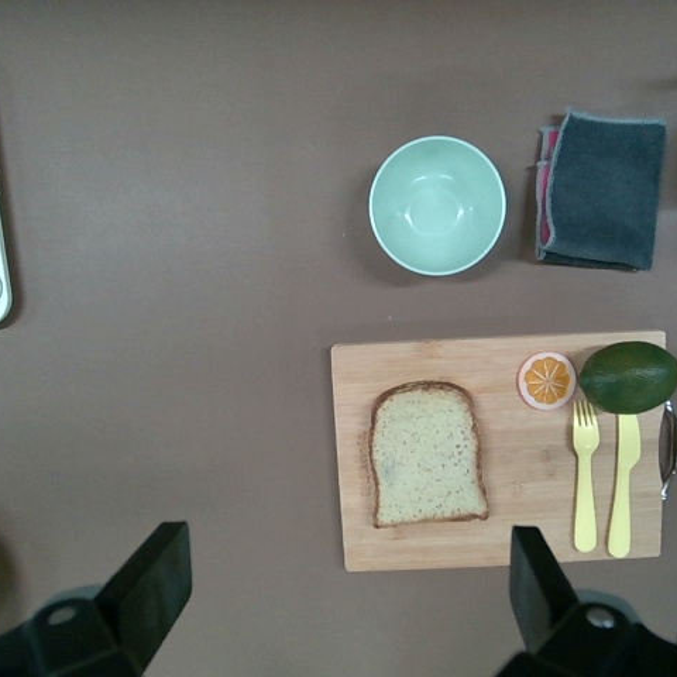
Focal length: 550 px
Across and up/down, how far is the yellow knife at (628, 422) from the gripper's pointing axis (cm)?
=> Right by 24.9 centimeters, down by 6.4 centimeters.
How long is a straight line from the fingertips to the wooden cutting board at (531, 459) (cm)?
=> Around 41.8 centimeters.
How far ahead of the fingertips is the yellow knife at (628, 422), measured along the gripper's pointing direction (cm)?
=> Around 36.8 centimeters.
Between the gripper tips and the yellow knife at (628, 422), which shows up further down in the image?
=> The gripper tips.
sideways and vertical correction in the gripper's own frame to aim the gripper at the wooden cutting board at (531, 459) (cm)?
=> Right by 15.5 centimeters, down by 10.4 centimeters.
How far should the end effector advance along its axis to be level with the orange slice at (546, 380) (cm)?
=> Around 36.8 centimeters.
